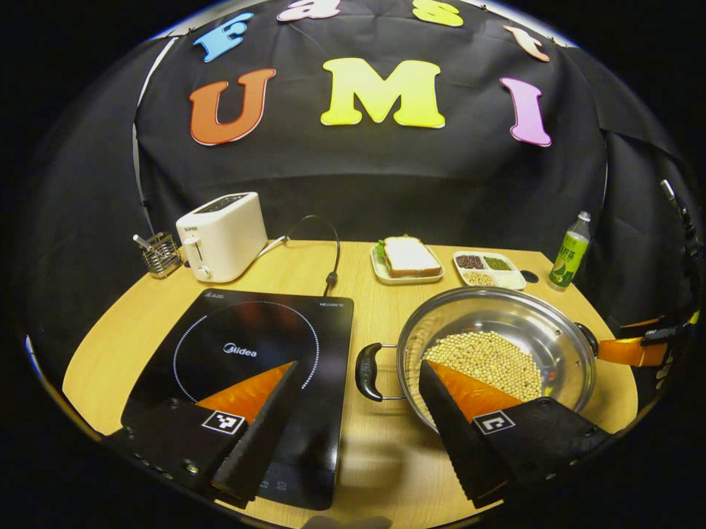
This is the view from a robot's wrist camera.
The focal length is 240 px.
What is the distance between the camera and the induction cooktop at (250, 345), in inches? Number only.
10.0
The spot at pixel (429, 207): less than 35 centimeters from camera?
No.
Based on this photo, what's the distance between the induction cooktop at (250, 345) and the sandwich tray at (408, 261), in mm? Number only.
339
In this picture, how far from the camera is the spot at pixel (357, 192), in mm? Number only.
634
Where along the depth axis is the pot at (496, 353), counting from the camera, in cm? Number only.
25.6
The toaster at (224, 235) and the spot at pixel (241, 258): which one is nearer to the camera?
toaster at (224, 235)
